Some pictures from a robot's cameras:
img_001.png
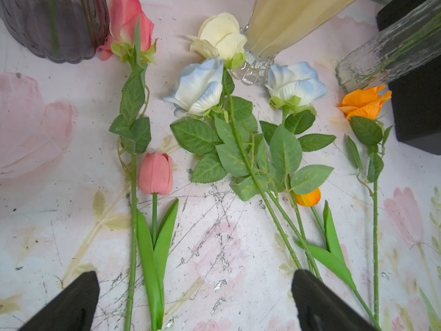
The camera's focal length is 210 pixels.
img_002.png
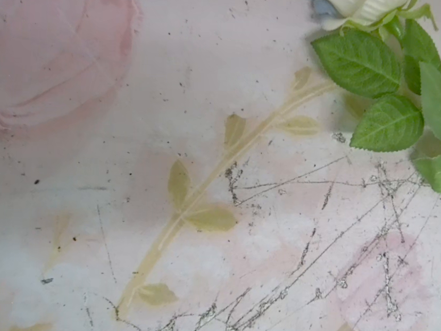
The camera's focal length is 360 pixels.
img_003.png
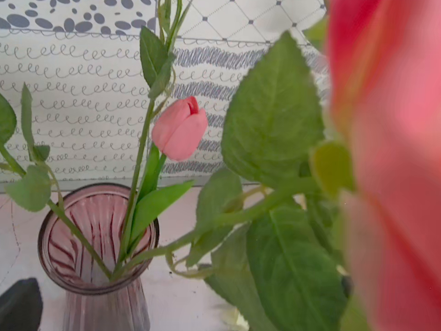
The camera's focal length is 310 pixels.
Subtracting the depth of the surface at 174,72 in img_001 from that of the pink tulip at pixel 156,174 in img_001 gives -2.9 inches.
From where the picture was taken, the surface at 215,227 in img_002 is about 8.6 inches away.
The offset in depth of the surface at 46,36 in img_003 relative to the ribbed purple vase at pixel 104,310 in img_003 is 3.5 inches.
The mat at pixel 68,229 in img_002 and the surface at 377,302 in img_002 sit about 7.5 inches from each other.
